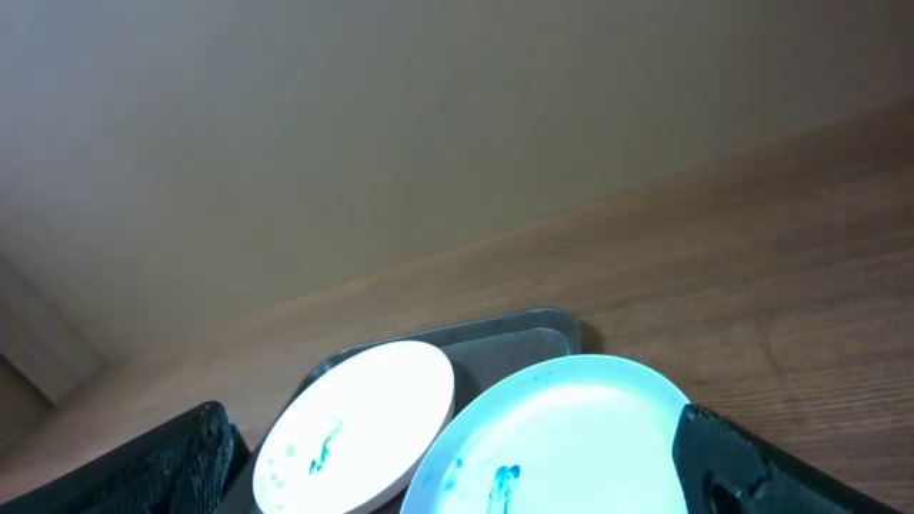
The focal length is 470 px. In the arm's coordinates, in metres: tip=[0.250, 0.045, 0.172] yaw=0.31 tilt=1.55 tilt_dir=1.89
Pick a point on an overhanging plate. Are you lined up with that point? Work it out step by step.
Overhanging plate: pixel (571, 434)
Spot straight below the gripper: below the picture
Error right in the picture ≈ 0.004 m
Error up in the picture ≈ 0.143 m
Picture right, in the arm's axes = (cos(yaw), sin(yaw)) = (cos(0.31), sin(0.31)) = (0.952, 0.305)
Picture up, in the arm's axes = (-sin(yaw), cos(yaw)) = (-0.305, 0.952)
Move = error right * picture right + error up * picture up = 0.004 * (0.952, 0.305) + 0.143 * (-0.305, 0.952) = (-0.040, 0.137) m
Target = tip + move = (0.250, 0.045) + (-0.040, 0.137) = (0.210, 0.182) m
Distance to move = sqrt((-0.040)^2 + 0.137^2) = 0.143 m
Lined up (within 0.02 m)? 0.143 >= 0.02, so no
